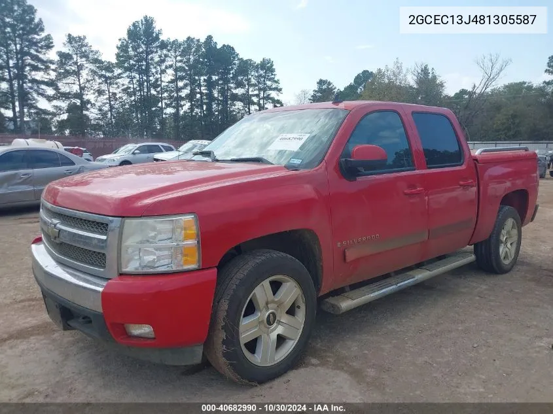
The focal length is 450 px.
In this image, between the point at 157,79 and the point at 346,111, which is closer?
the point at 346,111

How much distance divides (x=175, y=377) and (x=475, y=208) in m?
3.43

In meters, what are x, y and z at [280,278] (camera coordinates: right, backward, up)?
(0.03, -2.94, -0.47)

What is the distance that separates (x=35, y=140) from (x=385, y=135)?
13.5m

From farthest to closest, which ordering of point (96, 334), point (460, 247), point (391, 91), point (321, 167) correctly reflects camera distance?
point (391, 91) → point (460, 247) → point (321, 167) → point (96, 334)

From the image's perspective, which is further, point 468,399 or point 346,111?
point 346,111

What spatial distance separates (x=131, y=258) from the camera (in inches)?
98.2

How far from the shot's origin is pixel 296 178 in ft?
10.1

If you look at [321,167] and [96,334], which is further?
[321,167]

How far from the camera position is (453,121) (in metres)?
4.84

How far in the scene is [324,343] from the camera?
3.55 metres

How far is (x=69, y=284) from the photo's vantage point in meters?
2.69

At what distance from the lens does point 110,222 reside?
2.53m

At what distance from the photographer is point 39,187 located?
9820 mm

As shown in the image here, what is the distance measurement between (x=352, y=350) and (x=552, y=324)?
6.27ft

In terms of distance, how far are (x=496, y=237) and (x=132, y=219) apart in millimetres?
4281

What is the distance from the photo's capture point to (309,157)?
11.0ft

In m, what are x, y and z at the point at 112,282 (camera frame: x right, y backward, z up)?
(-0.91, -2.47, -0.42)

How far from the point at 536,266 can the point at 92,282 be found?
219 inches

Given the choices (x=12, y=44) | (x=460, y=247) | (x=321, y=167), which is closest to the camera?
(x=321, y=167)

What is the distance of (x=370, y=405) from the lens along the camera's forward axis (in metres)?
2.69

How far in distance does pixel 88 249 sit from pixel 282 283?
4.09 ft

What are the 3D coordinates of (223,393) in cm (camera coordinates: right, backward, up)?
(-34, -282, -118)
